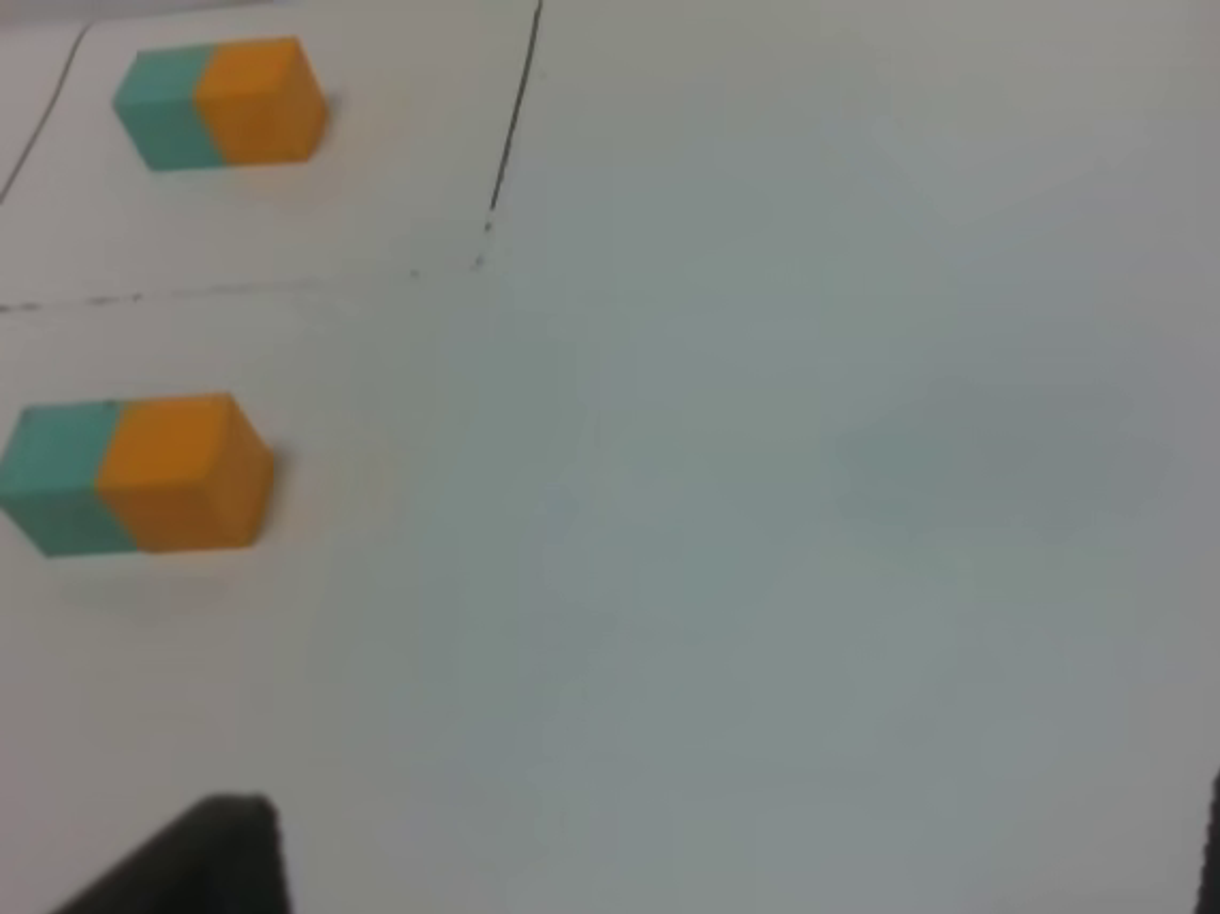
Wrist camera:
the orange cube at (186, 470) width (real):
2.3 in
